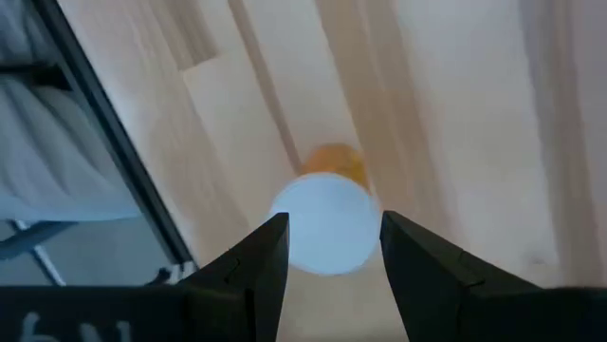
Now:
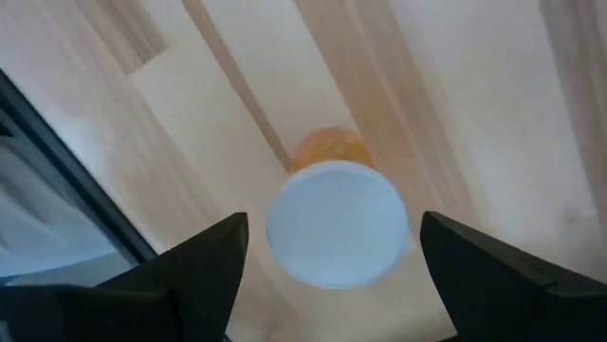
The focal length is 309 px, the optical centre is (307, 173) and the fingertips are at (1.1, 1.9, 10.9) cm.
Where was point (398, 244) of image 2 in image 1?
[369, 250]
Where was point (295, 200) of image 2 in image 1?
[294, 199]
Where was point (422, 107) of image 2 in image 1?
[417, 138]
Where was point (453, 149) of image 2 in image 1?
[439, 179]
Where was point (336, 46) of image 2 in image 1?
[353, 75]
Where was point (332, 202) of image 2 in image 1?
[322, 205]
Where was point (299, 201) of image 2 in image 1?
[297, 200]
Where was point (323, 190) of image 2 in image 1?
[317, 195]
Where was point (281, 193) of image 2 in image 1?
[285, 191]
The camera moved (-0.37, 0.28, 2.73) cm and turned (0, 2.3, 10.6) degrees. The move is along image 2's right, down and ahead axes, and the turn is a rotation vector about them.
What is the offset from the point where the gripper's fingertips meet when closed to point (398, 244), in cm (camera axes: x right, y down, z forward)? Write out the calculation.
In image 1: (369, 250)
Lens distortion: small
Corrected for the turn = (369, 250) rotated by (0, -2.3, -10.6) degrees = (369, 238)
Disparity in x = 369 − 398 = -29 px
Pixels from centre = 369 − 307 = 62 px
Depth = (focal length × move right − pixels from centre × move ahead) ÷ disparity = (309 × (-0.37) − 62 × 2.73) ÷ (-29) = (-114.33 − 169.26) ÷ (-29) = -283.59 ÷ (-29) = 9.8 cm
Right of the camera = (x − centre x) × depth ÷ focal length = (398 − 307) × 9.8 ÷ 309 = 2.9 cm
Down from the camera = (y − centre y) × depth ÷ focal length = (244 − 173) × 9.8 ÷ 309 = 2.3 cm
Offset = (right, down, depth) − fingertips = (2.9, 2.3, 9.8) − (1.1, 1.9, 10.9) = (1.8, 0.4, -1.1) cm
Between the fingers? yes
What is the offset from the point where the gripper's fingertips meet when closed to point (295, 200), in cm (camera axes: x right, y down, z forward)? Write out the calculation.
In image 1: (294, 199)
Lens distortion: small
Corrected for the turn = (294, 199) rotated by (0, -2.3, -10.6) degrees = (287, 202)
Disparity in x = 287 − 295 = -8 px, too small to triangulate
Estimated depth ≈ 9.6 cm
Right of the camera = (x − centre x) × depth ÷ focal length = (295 − 307) × 9.6 ÷ 309 = -0.4 cm
Down from the camera = (y − centre y) × depth ÷ focal length = (200 − 173) × 9.6 ÷ 309 = 0.8 cm
Offset = (right, down, depth) − fingertips = (-0.4, 0.8, 9.6) − (1.1, 1.9, 10.9) = (-1.5, -1.1, -1.3) cm
Between the fingers? maybe
